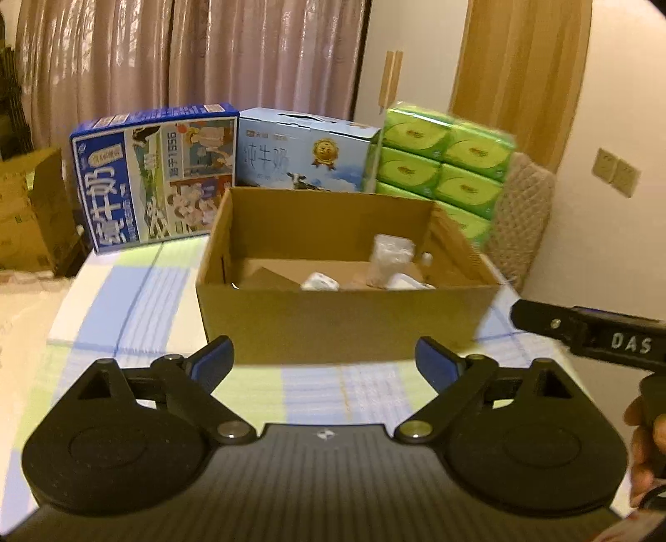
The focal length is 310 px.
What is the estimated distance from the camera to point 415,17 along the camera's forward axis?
2.327 feet

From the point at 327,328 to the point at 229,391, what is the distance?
0.437 feet

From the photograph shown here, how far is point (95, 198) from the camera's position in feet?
1.279

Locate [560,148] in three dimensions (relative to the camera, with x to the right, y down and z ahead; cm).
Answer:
(76.9, -37.8, 74.4)

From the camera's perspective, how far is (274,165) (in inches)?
21.34

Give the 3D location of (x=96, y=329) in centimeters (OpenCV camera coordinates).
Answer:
(-31.4, 9.0, 33.4)

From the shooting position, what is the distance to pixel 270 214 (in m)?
0.455

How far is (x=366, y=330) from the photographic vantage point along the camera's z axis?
325mm

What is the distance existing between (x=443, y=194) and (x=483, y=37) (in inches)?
17.03

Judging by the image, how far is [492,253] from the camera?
0.841m

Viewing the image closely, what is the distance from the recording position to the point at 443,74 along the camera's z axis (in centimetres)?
64.1

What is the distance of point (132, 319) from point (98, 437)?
38.6 centimetres

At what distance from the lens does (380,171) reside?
0.621m

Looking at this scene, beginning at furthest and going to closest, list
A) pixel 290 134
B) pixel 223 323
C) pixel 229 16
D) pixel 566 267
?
pixel 229 16, pixel 566 267, pixel 290 134, pixel 223 323

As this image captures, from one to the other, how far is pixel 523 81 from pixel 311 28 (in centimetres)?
92.7

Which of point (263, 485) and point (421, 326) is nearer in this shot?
point (263, 485)

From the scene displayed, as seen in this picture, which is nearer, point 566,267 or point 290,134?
point 290,134
